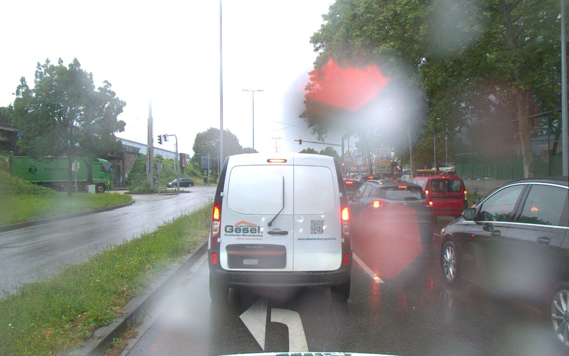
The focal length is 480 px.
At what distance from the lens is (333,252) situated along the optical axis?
550 centimetres

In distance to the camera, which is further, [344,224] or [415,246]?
[415,246]

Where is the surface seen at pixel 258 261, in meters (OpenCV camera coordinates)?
(-0.35, 0.94, 5.46)

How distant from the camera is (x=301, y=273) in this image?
214 inches

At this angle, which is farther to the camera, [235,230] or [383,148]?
[383,148]

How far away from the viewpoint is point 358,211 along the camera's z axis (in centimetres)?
557

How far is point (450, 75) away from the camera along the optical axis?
2108 cm

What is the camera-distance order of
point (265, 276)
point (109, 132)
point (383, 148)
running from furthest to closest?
1. point (383, 148)
2. point (109, 132)
3. point (265, 276)

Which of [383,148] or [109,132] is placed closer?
[109,132]

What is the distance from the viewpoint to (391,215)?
11381 millimetres

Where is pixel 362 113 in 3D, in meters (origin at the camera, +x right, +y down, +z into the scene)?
(5.32, -4.24, 34.83)

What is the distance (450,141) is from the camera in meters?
77.1

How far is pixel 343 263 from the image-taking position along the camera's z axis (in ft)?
18.1

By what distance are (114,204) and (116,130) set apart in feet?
17.2

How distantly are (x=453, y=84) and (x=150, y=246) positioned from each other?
1867 centimetres

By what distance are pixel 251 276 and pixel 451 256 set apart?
326 cm

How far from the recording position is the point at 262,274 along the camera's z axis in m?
5.40

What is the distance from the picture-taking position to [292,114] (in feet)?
17.9

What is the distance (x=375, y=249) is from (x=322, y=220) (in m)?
0.70

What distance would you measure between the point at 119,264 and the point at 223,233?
242 cm

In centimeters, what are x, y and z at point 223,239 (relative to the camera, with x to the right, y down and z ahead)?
(-75, 70, 547)

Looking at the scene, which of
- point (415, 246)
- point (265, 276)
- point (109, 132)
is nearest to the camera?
point (265, 276)

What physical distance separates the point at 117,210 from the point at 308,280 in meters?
25.6
